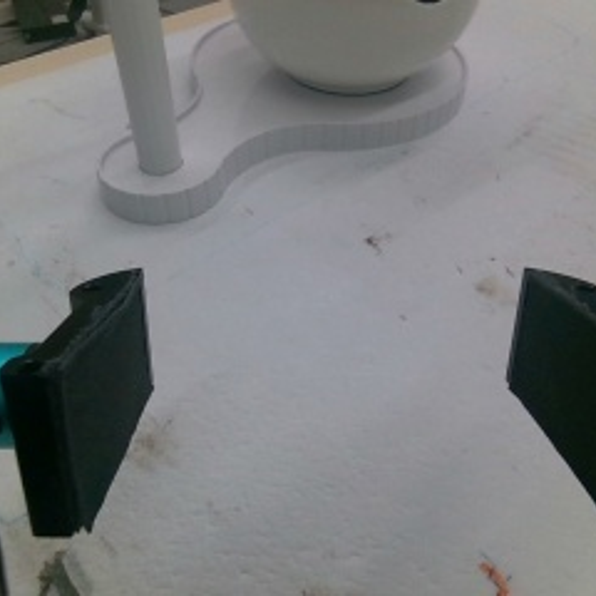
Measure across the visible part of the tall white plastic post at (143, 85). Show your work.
Real size ~ 1.7 cm
Edge pixels: (124, 89), (166, 82)
Size in the image = sqrt((166 - 124)**2 + (89 - 82)**2) = 43 px
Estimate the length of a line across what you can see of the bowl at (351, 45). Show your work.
Real size ~ 10.1 cm
Edge pixels: (254, 47), (450, 47)
Size in the image = 450 - 254 = 196 px
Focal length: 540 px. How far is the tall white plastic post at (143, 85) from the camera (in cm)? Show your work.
Distance from the camera = focal length * real size / size in the image = 540 * 1.7 / 43 = 21.3 cm
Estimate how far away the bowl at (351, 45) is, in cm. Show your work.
Distance from the camera = focal length * real size / size in the image = 540 * 10.1 / 196 = 27.8 cm
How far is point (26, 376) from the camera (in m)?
0.068
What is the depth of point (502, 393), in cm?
18.2
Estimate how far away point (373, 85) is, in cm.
28.9
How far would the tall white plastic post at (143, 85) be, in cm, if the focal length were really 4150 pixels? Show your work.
Distance from the camera = focal length * real size / size in the image = 4150 * 1.7 / 43 = 164.1 cm
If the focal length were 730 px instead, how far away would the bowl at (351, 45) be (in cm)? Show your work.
Distance from the camera = focal length * real size / size in the image = 730 * 10.1 / 196 = 37.6 cm
